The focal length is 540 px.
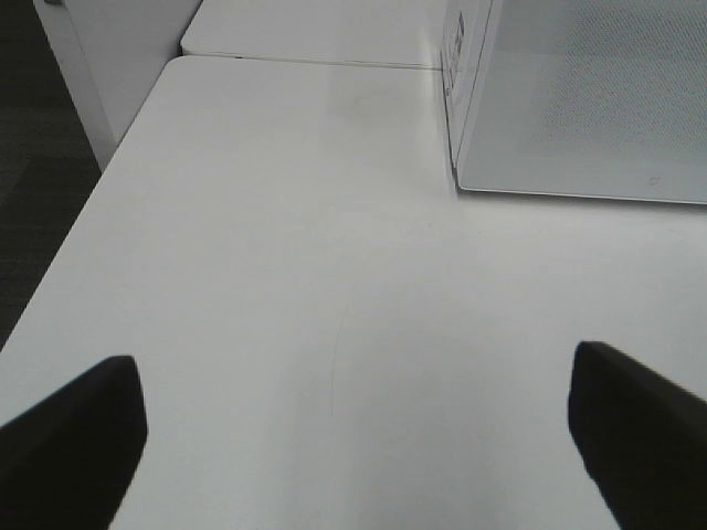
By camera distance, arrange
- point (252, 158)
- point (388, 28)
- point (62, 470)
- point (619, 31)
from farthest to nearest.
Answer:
point (388, 28) → point (252, 158) → point (619, 31) → point (62, 470)

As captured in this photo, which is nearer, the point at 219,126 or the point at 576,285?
the point at 576,285

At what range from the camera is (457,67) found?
0.553 m

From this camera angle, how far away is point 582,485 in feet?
1.154

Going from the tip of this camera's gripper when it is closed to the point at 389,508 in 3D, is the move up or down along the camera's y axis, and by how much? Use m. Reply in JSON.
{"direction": "down", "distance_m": 0.132}

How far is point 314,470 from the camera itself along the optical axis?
352mm

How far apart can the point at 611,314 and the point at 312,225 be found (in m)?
0.264

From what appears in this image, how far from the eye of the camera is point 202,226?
1.635 feet

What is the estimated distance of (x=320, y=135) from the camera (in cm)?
59.9

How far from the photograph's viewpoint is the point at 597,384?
0.108 m

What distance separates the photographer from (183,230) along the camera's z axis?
0.494 m

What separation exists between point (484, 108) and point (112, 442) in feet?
1.355

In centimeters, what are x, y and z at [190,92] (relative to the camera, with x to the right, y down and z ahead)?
(-19.1, -17.7, 64.9)

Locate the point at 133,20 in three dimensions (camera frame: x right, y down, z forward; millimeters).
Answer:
(-236, -239, 596)

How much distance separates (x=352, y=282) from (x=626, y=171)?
0.880 feet

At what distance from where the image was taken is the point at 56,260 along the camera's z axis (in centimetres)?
46.6

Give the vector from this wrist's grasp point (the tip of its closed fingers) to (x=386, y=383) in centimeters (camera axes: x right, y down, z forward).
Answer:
(2.5, 7.2, 27.5)

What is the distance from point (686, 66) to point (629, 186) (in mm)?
121

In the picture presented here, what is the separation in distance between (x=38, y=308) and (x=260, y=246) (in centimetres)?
17.9

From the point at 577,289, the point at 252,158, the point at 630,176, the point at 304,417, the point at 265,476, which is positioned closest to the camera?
the point at 265,476

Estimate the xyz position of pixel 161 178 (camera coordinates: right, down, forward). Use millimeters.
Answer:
(-188, -63, 543)

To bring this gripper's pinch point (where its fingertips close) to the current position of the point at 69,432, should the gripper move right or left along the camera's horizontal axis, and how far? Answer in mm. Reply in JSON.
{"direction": "left", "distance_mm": 47}

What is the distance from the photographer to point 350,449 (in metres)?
0.361

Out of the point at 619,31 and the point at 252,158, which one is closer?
the point at 619,31

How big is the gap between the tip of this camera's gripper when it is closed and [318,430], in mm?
268

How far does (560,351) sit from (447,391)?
0.319 feet

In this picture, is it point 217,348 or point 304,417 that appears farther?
point 217,348
